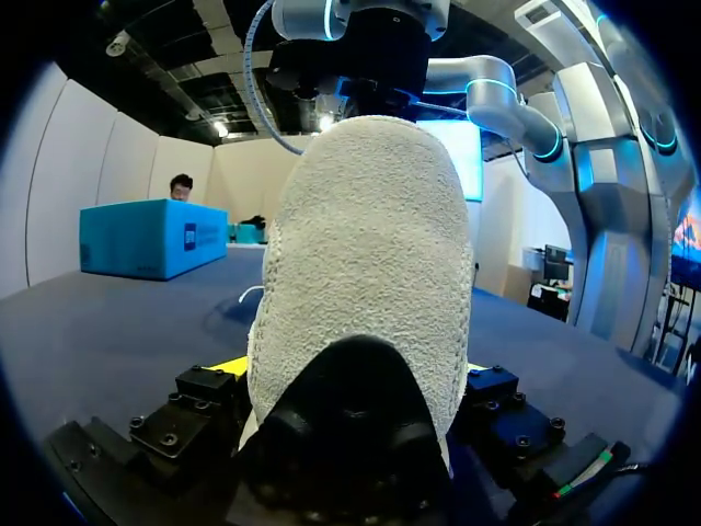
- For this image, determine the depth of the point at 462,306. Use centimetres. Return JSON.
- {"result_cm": 5.5}
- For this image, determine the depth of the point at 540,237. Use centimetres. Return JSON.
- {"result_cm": 212.1}
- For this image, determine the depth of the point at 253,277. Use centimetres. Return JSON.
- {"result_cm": 41.7}
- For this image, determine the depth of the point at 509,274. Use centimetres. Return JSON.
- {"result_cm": 252.4}
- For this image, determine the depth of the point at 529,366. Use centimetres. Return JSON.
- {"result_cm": 14.8}
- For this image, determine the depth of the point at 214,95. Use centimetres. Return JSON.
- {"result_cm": 285.1}
